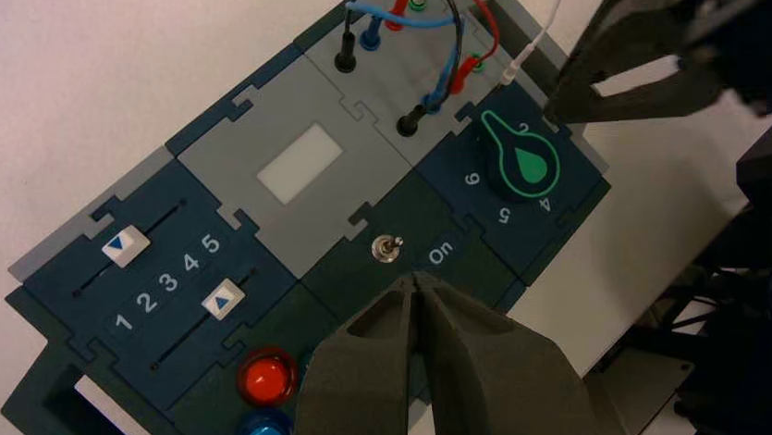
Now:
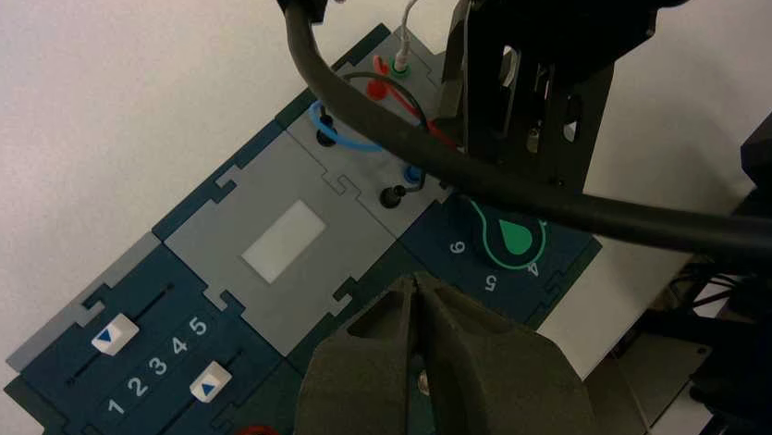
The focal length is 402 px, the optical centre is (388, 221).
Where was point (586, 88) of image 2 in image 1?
moved
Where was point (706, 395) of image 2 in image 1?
[689, 410]
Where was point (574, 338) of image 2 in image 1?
[564, 344]
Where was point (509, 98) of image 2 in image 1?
moved
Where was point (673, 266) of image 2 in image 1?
[664, 278]
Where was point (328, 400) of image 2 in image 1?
on the gripper
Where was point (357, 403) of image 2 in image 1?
on the gripper
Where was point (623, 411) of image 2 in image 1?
[606, 424]
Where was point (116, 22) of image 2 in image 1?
out of view
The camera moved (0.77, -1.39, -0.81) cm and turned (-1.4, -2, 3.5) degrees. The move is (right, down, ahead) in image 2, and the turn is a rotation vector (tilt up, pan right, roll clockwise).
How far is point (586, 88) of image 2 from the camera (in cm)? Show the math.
In image 1: it moved, so can't triangulate
Depth ≈ 16.7 cm
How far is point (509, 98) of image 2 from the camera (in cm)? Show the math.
In image 1: it moved, so can't triangulate
Depth ≈ 15.1 cm
